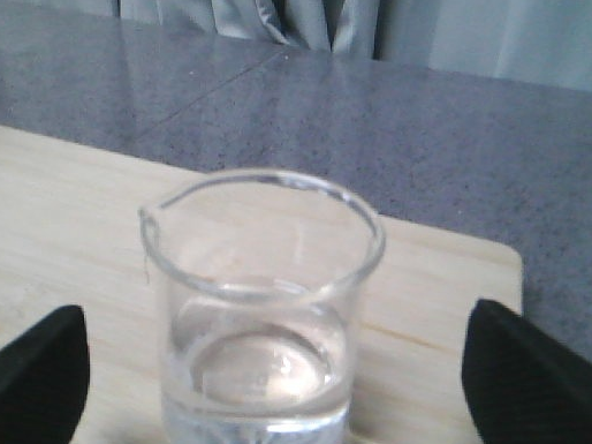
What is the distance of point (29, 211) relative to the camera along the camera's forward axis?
224 mm

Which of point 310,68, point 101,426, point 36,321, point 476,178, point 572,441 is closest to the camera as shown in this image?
point 572,441

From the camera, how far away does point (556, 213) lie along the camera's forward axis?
29.3cm

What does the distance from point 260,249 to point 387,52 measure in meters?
0.394

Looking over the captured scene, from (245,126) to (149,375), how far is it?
0.773 feet

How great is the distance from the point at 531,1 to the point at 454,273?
35.9cm

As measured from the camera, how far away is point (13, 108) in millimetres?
362

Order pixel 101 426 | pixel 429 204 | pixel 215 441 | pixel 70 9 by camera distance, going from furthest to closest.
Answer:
pixel 70 9
pixel 429 204
pixel 101 426
pixel 215 441

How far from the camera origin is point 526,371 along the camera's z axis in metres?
0.094

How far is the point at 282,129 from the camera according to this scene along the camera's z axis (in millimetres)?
366

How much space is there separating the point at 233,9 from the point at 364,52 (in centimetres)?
14.4

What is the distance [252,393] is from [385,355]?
6.0 centimetres

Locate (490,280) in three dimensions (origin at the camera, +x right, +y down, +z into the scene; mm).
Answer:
(70, 21, 207)

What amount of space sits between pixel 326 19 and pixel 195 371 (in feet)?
1.493

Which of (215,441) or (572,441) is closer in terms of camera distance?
(572,441)

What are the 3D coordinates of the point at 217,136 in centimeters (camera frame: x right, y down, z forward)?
(-4.9, -5.3, 34.9)

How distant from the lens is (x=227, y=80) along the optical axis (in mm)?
447

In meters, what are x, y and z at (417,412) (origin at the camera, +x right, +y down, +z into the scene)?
(0.032, 0.050, 0.153)

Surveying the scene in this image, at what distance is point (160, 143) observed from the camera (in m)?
0.332

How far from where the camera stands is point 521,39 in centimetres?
48.8

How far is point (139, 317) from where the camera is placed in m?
0.176

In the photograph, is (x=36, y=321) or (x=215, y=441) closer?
(x=215, y=441)

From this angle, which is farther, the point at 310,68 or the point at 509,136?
the point at 310,68
